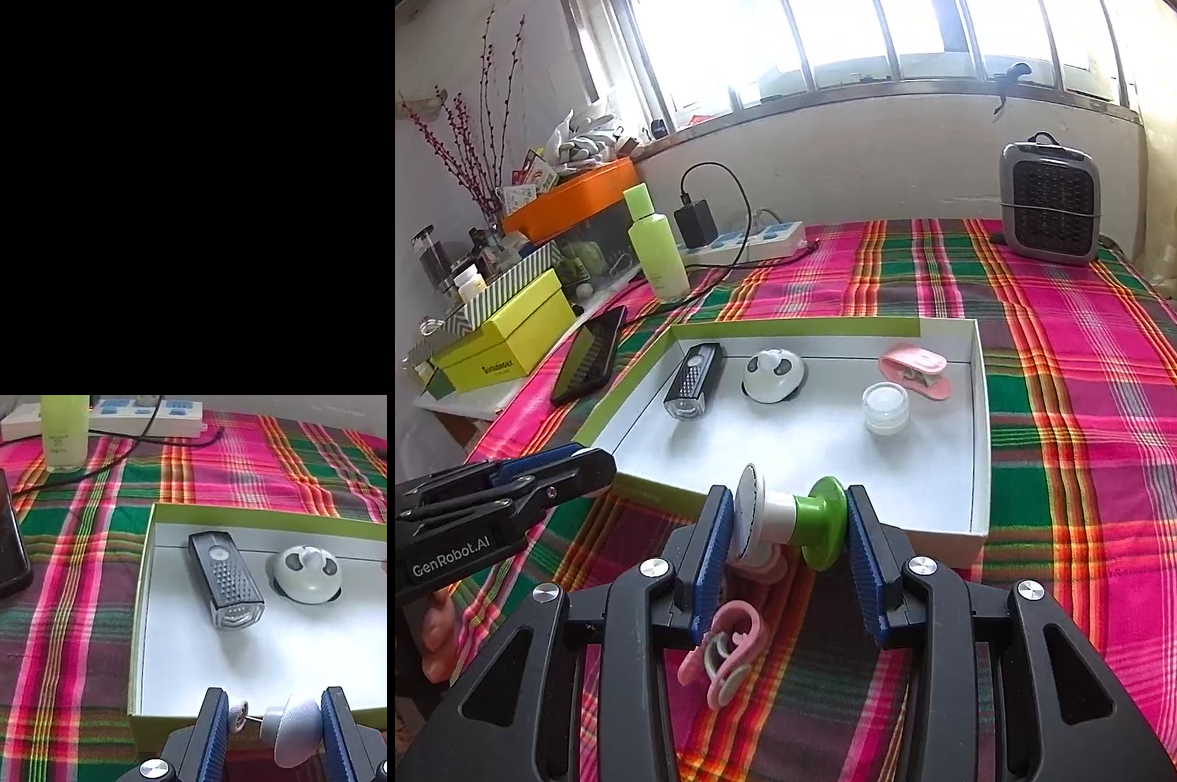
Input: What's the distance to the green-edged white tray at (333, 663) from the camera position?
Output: 0.191 m.
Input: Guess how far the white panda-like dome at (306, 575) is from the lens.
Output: 0.218 m.
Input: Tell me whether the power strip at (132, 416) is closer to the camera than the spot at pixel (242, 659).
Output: No.
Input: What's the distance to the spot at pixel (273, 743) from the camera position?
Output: 0.106 m.
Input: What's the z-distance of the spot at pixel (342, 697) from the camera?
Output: 0.101 m.
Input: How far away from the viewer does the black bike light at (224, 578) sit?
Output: 0.201 m.
